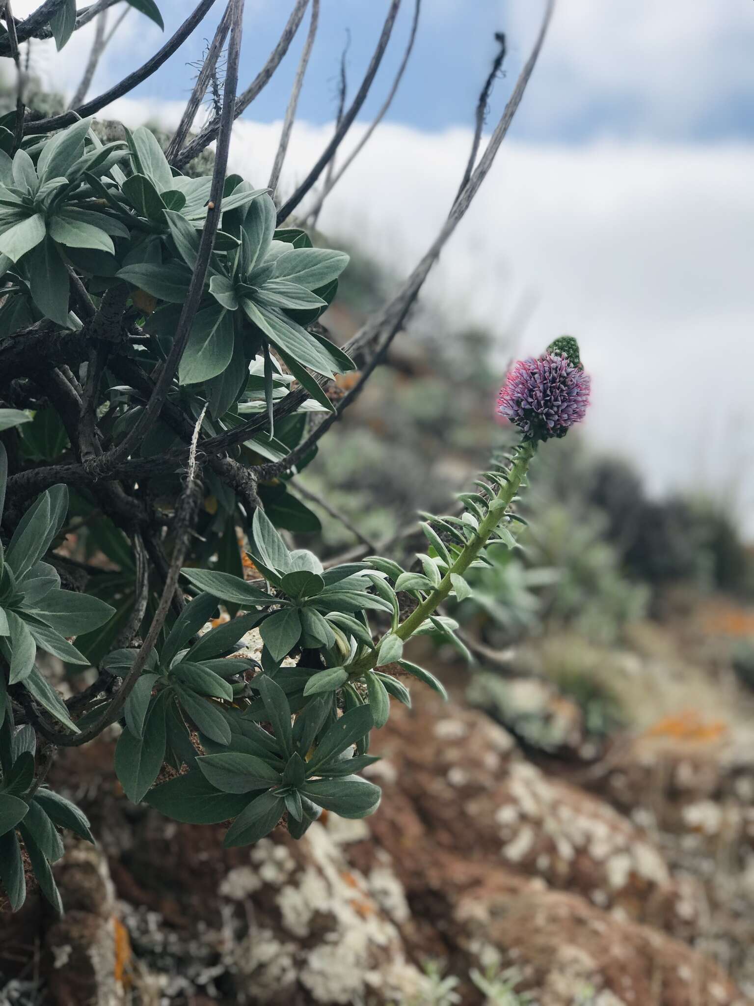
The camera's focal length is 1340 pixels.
Estimate the silvery lanceolate leaf at (207, 346)'s real width, not how big it looks in the image. Report lengths in millimetres.
29
Teleop here, how wide is the green leaf at (142, 753) so I can set the jaws? Report lengths in millimetres.
32
Any idea how wide the purple flower head at (545, 395) is? Report lengths in millimetres.
63
